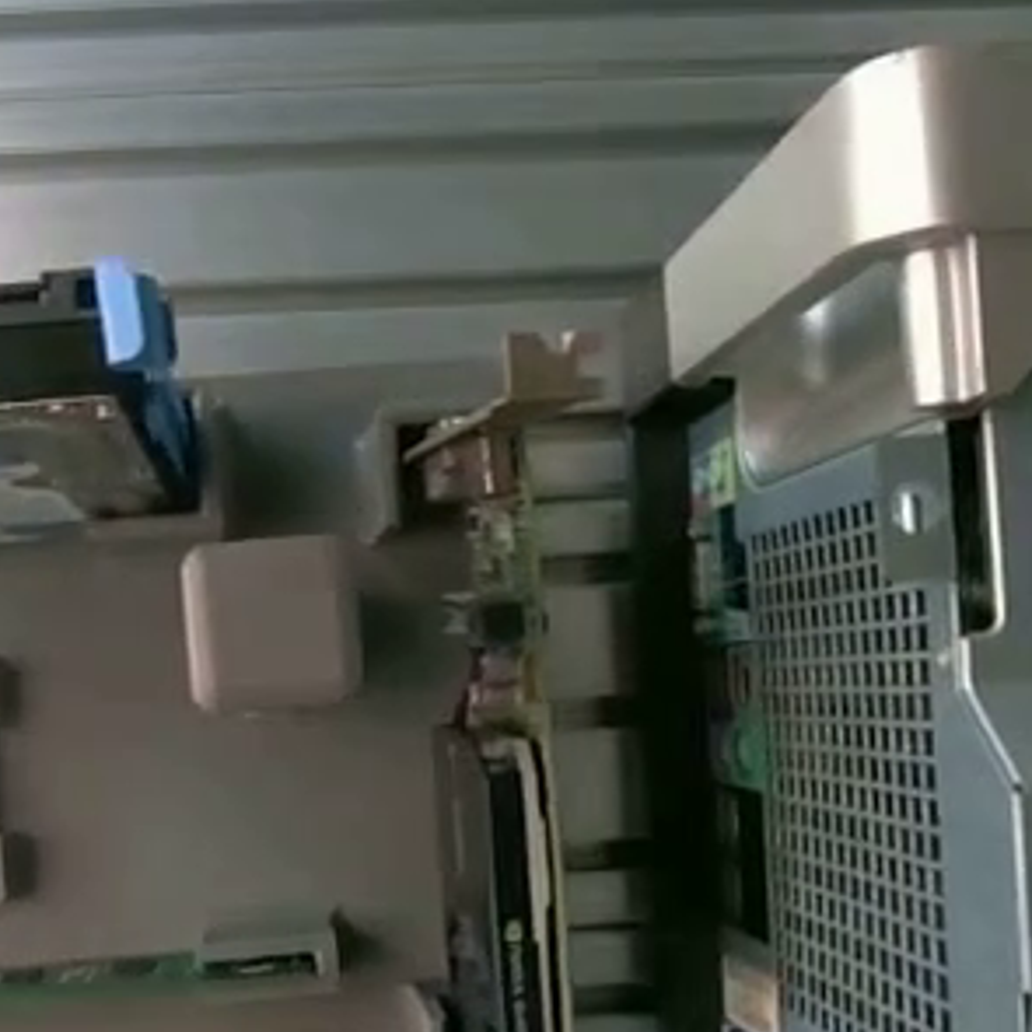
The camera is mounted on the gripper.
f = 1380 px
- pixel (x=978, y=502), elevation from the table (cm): 15.1
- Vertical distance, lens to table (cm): 38.0
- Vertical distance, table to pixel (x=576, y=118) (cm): 0.0
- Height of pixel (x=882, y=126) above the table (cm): 16.3
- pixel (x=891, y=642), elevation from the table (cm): 12.6
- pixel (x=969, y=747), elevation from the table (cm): 15.6
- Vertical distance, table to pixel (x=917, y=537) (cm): 15.2
